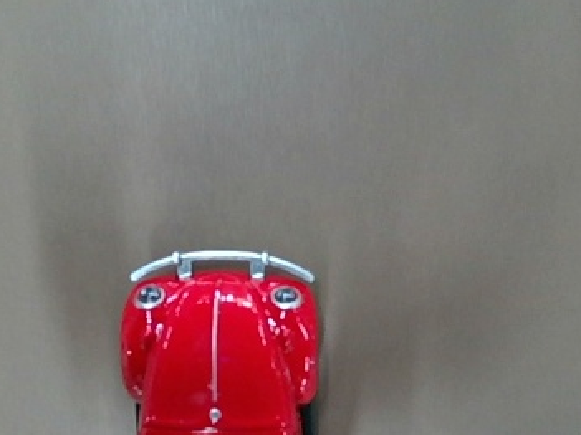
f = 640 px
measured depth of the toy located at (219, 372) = 13 centimetres.
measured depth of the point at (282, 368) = 14 centimetres.
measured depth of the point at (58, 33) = 15 centimetres.
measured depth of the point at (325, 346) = 16 centimetres.
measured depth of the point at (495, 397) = 16 centimetres.
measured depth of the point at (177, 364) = 13 centimetres.
